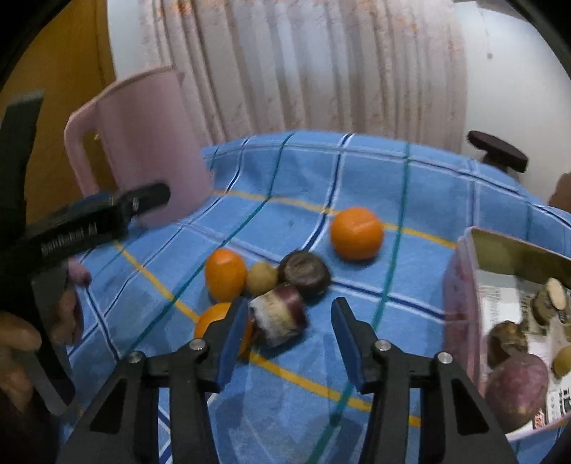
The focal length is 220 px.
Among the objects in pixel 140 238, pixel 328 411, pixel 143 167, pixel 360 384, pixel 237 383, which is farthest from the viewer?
pixel 140 238

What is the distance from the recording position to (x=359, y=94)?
3.080ft

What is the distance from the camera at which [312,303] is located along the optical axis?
15.7 cm

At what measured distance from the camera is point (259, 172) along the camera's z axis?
0.930ft

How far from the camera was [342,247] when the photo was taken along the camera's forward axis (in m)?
0.17

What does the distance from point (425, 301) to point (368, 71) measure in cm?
122.1

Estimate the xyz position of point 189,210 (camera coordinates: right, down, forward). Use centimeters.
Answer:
(-13.7, -4.9, 28.3)

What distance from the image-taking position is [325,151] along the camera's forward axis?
0.789ft

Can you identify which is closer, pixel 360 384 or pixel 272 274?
pixel 360 384

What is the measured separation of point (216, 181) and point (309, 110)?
867mm

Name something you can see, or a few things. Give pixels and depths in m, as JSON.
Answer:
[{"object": "cut purple fruit", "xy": [280, 318], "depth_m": 0.119}]

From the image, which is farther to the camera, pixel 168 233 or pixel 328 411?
pixel 168 233

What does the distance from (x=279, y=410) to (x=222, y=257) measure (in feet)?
0.38

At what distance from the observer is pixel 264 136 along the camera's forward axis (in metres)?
0.30

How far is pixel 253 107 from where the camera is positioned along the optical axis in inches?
31.63

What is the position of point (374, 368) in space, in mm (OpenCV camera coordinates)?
(30, 43, 63)

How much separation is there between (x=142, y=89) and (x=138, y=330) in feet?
0.85

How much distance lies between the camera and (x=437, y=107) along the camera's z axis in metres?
1.19
